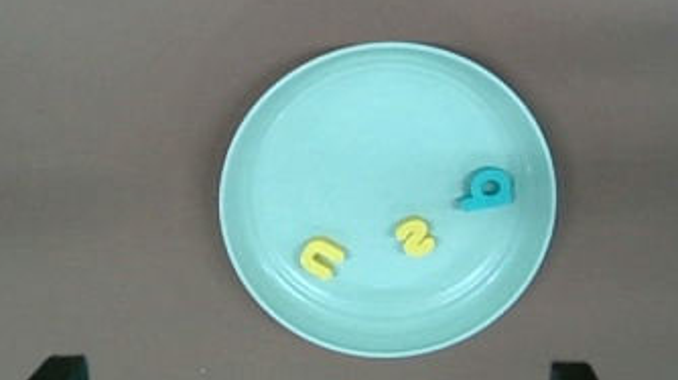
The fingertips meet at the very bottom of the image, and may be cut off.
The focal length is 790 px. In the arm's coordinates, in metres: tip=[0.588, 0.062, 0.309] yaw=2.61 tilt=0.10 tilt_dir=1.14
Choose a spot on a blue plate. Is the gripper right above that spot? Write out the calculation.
Blue plate: pixel (370, 139)
Where the gripper would land: (348, 82)
Gap right in the picture ~ 0.012 m
Gap up in the picture ~ -0.036 m
Picture right, in the arm's axes = (cos(yaw), sin(yaw)) = (cos(2.61), sin(2.61)) = (-0.862, 0.507)
Picture up, in the arm's axes = (-sin(yaw), cos(yaw)) = (-0.507, -0.862)
Move = gap right * picture right + gap up * picture up = 0.012 * (-0.862, 0.507) + (-0.036) * (-0.507, -0.862) = (0.008, 0.037) m
New position = tip + move = (0.588, 0.062) + (0.008, 0.037) = (0.596, 0.099) m
Length of the move = sqrt(0.008**2 + 0.037**2) = 0.038 m
Lined up (within 0.02 m)? 0.038 >= 0.02, so no
